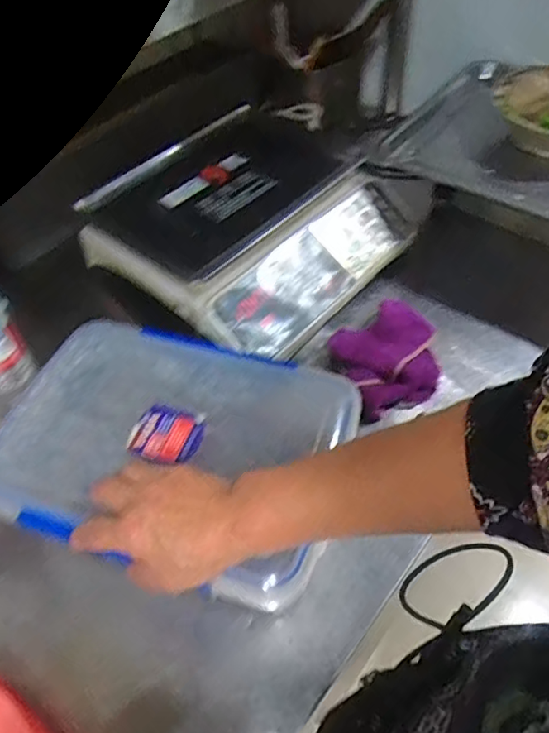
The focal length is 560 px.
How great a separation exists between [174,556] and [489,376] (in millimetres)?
441

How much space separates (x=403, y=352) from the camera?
2.151 ft

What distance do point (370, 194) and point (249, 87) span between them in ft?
1.179

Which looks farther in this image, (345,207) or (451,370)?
(345,207)

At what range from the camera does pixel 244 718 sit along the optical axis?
18.11 inches

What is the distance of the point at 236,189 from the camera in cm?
73.9

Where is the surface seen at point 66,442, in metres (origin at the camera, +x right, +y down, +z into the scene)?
(-0.188, 0.068, 0.501)

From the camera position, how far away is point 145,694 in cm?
47.5

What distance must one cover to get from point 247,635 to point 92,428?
23.5 cm

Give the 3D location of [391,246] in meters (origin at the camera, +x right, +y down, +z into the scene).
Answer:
(0.154, -0.157, 0.731)

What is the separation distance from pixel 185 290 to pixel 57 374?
0.177 meters

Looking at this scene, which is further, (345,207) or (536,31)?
(536,31)

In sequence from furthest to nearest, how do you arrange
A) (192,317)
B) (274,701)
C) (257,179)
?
1. (257,179)
2. (192,317)
3. (274,701)

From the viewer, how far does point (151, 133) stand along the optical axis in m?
0.914

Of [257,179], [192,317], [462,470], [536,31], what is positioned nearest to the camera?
[462,470]

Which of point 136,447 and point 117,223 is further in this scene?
point 117,223

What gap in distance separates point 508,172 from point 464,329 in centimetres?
22.1

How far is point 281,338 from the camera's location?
2.157 feet

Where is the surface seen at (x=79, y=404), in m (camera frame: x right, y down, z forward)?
(-0.184, 0.036, 0.525)

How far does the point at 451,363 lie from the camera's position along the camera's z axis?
66.4 cm

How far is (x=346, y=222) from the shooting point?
28.97 inches

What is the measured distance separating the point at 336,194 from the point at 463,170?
17.4 centimetres

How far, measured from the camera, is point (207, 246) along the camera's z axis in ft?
2.264
